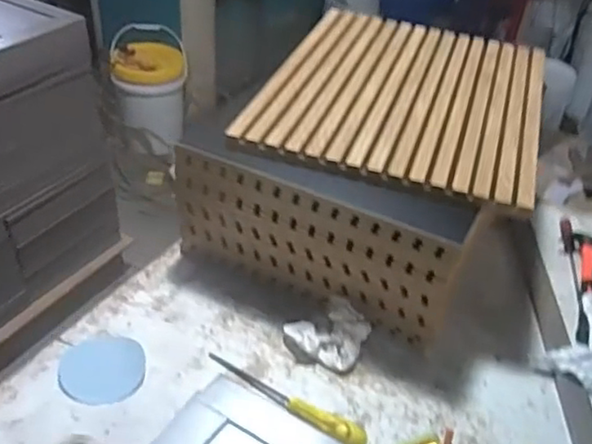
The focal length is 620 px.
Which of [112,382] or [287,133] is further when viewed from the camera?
[287,133]

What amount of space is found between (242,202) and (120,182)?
1.656m

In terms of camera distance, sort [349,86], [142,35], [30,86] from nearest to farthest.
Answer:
1. [349,86]
2. [30,86]
3. [142,35]

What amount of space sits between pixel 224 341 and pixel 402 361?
26.4 cm

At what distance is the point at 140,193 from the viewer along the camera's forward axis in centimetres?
244.1

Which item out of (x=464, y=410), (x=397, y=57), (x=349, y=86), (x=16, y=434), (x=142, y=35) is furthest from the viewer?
(x=142, y=35)

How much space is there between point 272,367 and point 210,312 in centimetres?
14.6

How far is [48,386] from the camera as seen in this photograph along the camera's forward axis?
0.820 m

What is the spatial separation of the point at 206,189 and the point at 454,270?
386 millimetres

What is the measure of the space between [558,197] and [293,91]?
1340 mm

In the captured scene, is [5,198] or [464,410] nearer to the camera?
[464,410]

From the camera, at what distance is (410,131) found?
97.3 centimetres

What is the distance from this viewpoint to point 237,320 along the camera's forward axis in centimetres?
94.9

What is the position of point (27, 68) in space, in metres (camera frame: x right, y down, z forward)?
(-0.666, -0.375, 1.609)

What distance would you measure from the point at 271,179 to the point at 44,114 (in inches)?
40.64

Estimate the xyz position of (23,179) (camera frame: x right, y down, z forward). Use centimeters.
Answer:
(-71.6, -10.7, 167.1)

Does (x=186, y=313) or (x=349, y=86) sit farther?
(x=349, y=86)

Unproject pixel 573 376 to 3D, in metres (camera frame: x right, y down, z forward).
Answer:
(0.401, 0.224, 0.877)

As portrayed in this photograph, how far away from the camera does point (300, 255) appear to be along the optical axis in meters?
0.932

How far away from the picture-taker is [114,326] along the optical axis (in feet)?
3.004

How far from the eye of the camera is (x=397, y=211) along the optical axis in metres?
0.881

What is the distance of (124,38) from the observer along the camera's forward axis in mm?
2606

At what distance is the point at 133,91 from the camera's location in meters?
2.681
